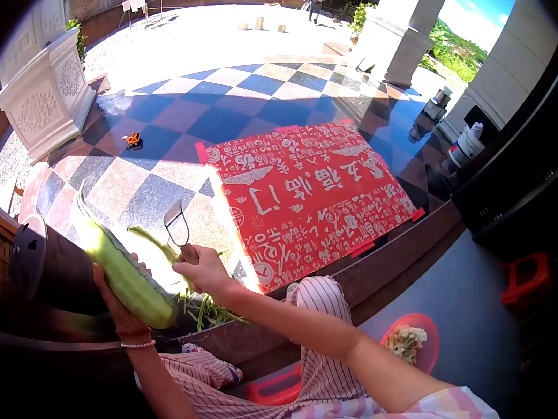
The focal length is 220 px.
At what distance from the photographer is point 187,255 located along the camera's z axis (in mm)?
321

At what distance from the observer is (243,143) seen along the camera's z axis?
113.5cm

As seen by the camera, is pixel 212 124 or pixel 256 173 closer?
pixel 256 173

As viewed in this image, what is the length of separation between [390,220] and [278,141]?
0.769 metres

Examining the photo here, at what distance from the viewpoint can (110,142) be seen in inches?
40.19

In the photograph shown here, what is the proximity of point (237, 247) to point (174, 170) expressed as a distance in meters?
0.518

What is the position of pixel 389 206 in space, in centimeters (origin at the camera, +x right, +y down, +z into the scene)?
(61.8, -2.1, 109.4)

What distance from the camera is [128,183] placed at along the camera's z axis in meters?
0.898

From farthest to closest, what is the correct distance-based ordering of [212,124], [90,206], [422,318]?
[212,124] → [90,206] → [422,318]

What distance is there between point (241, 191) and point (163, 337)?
710 millimetres

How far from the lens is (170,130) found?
112.0 cm

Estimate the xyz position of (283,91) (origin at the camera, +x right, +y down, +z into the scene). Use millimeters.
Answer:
(28, -910, 1486)

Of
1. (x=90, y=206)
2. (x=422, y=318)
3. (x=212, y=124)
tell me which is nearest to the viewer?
(x=422, y=318)

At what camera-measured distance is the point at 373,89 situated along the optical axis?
208.7 centimetres

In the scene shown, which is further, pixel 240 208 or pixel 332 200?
pixel 332 200

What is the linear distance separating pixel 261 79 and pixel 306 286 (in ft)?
5.763

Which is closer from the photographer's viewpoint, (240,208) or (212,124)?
(240,208)

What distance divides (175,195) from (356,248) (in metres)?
0.863

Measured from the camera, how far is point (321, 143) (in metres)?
1.238

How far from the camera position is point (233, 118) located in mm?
1231

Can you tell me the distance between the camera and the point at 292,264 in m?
0.840

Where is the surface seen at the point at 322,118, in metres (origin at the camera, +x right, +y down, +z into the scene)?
(0.306, -0.640, 1.401)

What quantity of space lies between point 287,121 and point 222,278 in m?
1.222
